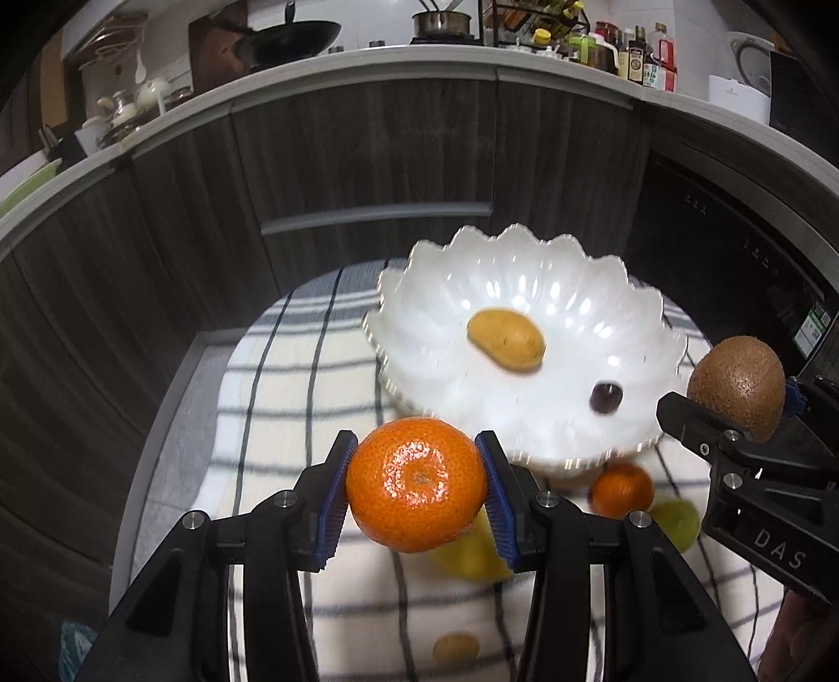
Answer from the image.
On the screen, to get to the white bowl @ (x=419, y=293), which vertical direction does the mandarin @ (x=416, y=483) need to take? up
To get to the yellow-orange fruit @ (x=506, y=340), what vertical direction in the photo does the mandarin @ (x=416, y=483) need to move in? up
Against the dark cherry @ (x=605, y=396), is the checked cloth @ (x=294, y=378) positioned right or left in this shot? left
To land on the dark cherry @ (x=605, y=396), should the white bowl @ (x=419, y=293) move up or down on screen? down
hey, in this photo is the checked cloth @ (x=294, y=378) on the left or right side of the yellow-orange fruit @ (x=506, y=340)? left
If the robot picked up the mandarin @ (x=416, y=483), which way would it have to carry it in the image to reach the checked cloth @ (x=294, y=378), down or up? up
